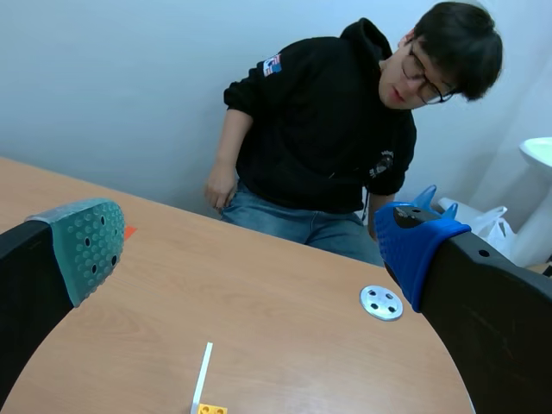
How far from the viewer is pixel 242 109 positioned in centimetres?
91.0

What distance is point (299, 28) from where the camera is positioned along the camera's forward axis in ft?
3.26

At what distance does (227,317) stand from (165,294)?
0.10 meters

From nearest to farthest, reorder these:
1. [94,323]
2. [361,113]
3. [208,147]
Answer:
[94,323] < [361,113] < [208,147]

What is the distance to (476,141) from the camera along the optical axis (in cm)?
195.6

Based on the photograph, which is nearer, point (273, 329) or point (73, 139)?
point (273, 329)

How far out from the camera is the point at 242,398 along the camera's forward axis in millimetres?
408

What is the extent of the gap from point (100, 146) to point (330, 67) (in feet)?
2.47

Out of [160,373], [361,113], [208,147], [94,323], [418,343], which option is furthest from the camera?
[208,147]

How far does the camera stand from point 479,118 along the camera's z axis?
6.153 feet

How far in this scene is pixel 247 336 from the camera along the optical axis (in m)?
0.48

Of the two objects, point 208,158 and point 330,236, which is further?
point 208,158

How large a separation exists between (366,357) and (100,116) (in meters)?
0.99

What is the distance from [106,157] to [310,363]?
3.125 ft

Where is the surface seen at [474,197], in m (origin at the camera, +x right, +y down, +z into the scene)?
(1.273, -0.047, 2.204)

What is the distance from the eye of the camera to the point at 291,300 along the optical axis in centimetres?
55.2

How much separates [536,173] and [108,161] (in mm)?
2302

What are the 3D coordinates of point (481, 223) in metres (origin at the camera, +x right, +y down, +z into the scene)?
(0.983, 0.092, 1.642)

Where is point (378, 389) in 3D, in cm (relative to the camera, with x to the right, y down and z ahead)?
(13.0, 24.7, 44.8)

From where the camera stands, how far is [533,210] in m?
2.06

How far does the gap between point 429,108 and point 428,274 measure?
1.86 m

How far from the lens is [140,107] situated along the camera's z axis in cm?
102.8
